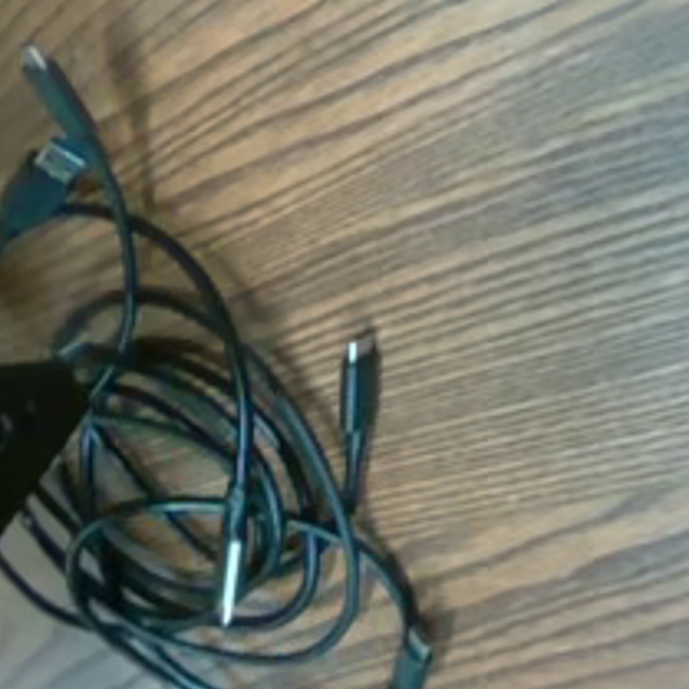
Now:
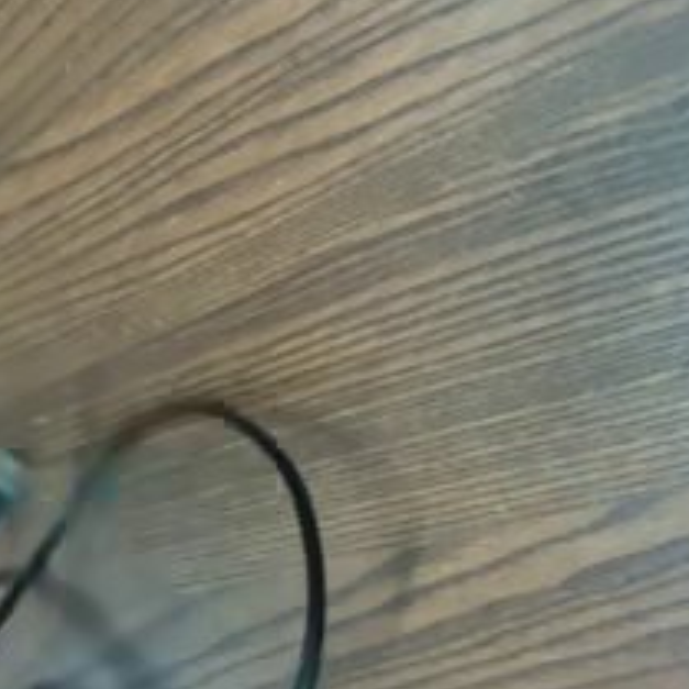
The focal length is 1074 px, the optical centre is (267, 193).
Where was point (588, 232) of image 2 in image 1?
[602, 221]
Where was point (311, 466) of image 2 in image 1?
[326, 455]
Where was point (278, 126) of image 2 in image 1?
[291, 115]
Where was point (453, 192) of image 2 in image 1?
[466, 181]
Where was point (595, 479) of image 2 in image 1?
[607, 469]
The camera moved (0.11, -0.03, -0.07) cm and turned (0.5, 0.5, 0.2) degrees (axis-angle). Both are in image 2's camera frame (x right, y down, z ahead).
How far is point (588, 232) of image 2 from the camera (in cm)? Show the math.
Same point in image 1: (602, 221)
Lens distortion: small
Without the rotation = (602, 221) rotated by (-0.5, -0.5, -0.2) degrees = (592, 229)
Parallax in x = 592 − 588 = 4 px, too small to triangulate
Depth ≈ 25.7 cm
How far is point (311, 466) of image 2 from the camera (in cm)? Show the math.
Same point in image 1: (326, 455)
Lens distortion: small
Without the rotation = (326, 455) rotated by (-0.5, -0.5, -0.2) degrees = (318, 465)
Parallax in x = 318 − 311 = 7 px, too small to triangulate
Depth ≈ 32.8 cm
